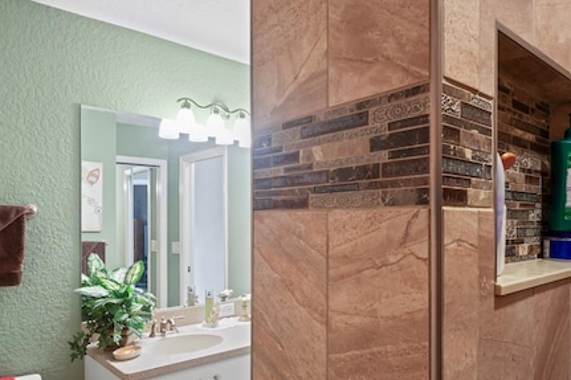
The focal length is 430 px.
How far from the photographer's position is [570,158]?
1183mm

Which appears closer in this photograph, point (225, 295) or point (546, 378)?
point (546, 378)

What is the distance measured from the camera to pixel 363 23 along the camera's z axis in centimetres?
64

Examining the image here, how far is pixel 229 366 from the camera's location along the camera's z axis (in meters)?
2.01

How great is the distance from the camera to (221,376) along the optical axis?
197cm

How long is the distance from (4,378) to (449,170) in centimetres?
207

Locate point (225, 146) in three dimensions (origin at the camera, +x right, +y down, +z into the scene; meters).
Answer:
(-0.37, -0.26, 2.70)

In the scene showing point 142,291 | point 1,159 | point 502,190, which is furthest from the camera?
point 142,291

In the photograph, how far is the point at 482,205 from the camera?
2.07 ft

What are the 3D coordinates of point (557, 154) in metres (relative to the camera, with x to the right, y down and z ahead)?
(0.76, -0.10, 1.20)

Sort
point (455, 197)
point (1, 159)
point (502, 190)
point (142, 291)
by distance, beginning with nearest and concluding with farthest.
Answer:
point (455, 197) → point (502, 190) → point (1, 159) → point (142, 291)

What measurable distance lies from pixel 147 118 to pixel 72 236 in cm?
72

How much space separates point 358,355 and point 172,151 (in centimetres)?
206

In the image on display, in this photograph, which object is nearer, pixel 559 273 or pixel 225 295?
pixel 559 273

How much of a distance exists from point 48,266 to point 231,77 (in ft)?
4.91

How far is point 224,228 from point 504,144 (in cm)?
186

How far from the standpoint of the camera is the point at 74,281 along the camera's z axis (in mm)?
2074

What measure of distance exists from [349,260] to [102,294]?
1.70m

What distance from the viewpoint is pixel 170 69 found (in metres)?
2.46

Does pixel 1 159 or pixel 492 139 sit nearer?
pixel 492 139

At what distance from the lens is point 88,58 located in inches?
85.0

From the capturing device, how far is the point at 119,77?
7.41 feet

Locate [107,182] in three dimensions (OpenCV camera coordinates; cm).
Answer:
(-90, -4, 222)
